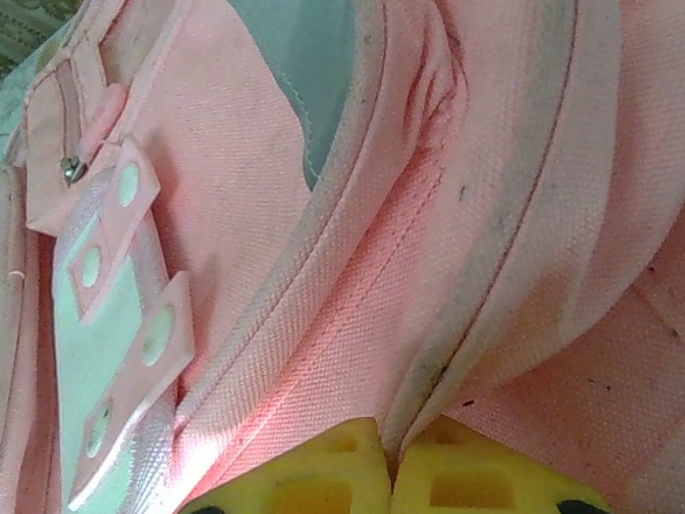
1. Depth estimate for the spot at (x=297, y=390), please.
10.6 centimetres
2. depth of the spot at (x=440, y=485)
7.0 centimetres
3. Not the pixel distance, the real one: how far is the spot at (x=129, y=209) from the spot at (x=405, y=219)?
9.7 centimetres
